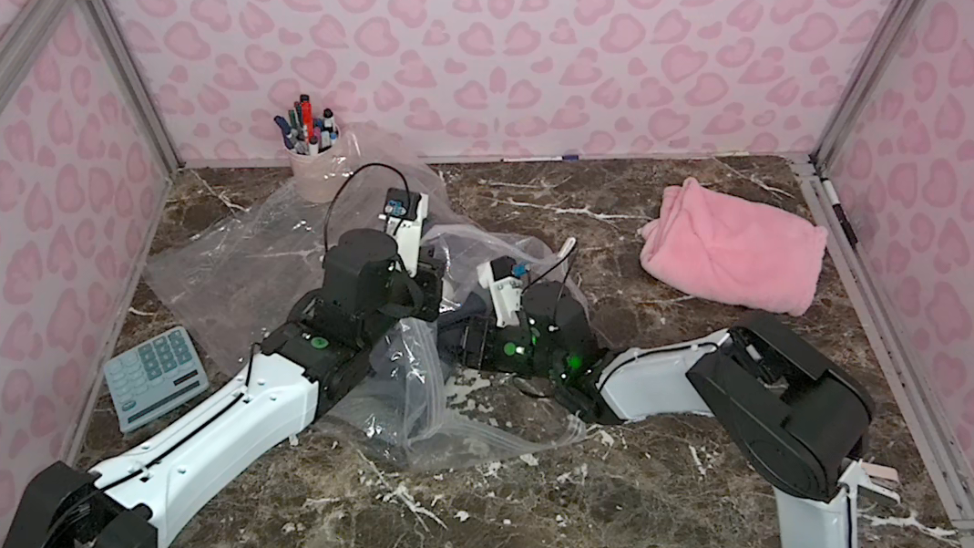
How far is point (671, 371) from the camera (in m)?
0.61
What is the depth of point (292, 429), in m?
0.57
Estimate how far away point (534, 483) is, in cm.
87.0
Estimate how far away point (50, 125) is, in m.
0.94
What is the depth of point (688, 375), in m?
0.56
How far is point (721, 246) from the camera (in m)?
1.06
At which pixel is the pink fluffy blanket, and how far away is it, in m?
(717, 246), 1.062 m
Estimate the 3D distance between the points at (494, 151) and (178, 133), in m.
0.57
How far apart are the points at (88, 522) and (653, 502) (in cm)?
64.8
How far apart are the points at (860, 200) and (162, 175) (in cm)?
124.5
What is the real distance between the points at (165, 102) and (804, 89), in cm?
109.5
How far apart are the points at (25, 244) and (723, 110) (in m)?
1.10
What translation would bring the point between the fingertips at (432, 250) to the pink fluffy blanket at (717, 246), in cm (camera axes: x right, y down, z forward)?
43.4, 0.5, 22.2
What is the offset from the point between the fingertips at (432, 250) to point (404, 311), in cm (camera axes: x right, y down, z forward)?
-2.0, 5.4, -15.7
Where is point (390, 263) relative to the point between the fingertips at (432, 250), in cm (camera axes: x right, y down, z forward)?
-3.0, 0.3, -20.2
